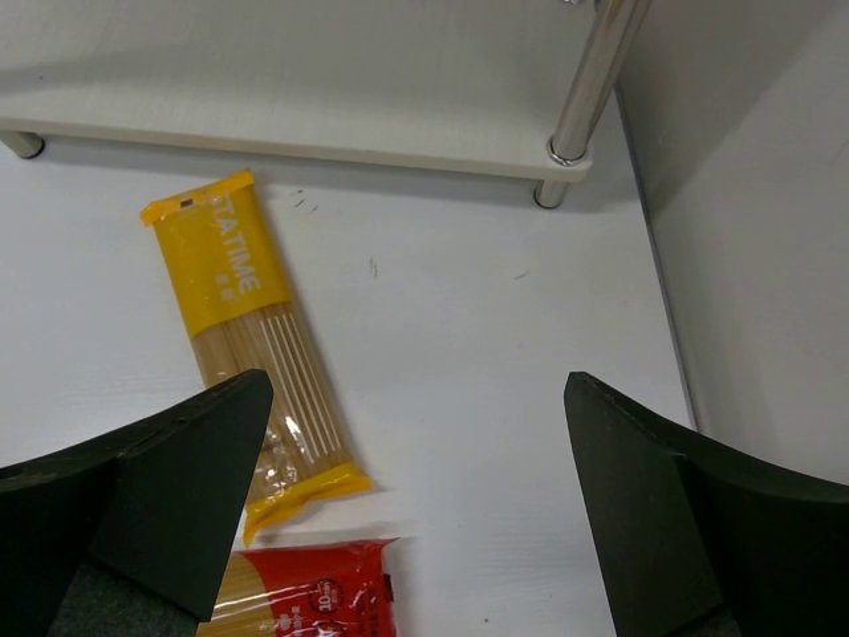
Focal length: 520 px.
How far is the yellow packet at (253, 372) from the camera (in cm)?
40.4
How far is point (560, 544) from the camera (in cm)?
36.2
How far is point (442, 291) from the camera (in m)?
0.42
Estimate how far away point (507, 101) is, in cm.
40.0
